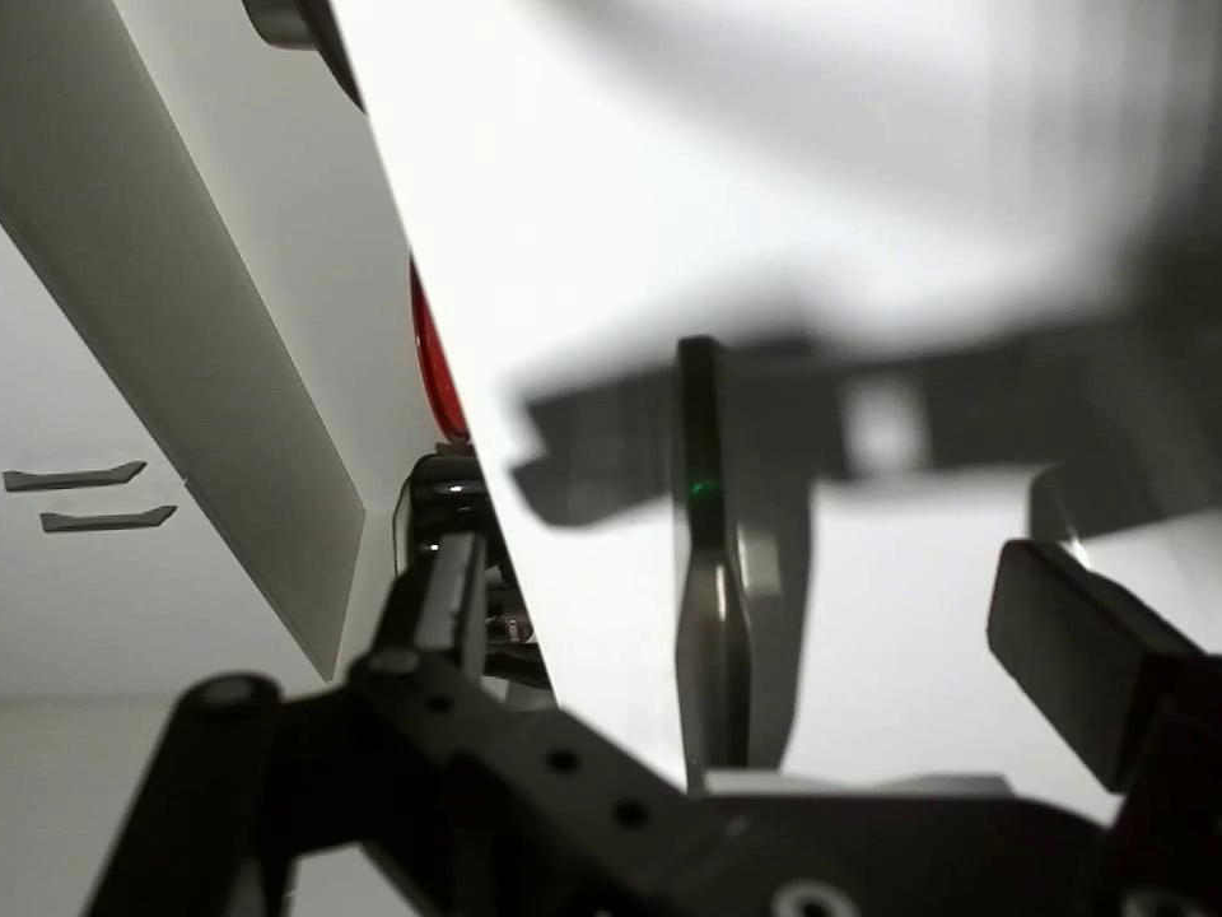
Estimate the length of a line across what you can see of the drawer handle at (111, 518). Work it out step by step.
Actual size ≈ 15.5 cm
Edge pixels: (41, 523), (171, 515)
Apparent size = sqrt((171 - 41)^2 + (523 - 515)^2) = 130 px
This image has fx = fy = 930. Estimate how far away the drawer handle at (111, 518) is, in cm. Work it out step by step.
Depth = focal length * actual size / apparent size = 930 * 15.5 / 130 = 110.9 cm
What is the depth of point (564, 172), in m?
0.13
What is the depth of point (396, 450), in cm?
143.2
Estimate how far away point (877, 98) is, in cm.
11.8
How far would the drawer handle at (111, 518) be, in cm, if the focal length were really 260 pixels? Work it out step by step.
Depth = focal length * actual size / apparent size = 260 * 15.5 / 130 = 31.0 cm
